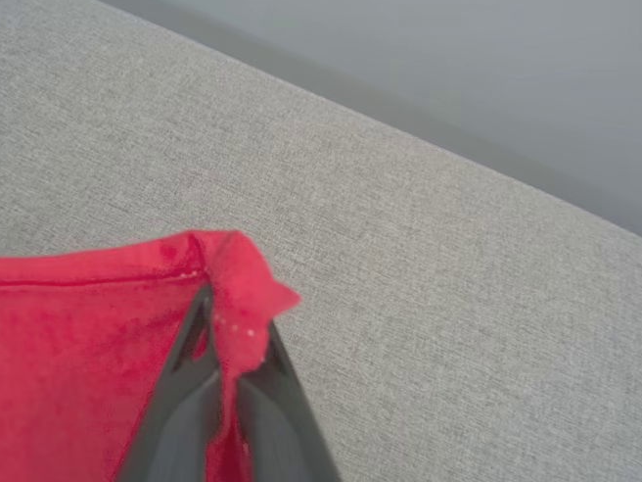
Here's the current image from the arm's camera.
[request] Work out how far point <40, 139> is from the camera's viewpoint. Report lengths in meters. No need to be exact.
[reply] 0.22 m.
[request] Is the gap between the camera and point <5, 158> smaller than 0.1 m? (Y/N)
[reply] N.
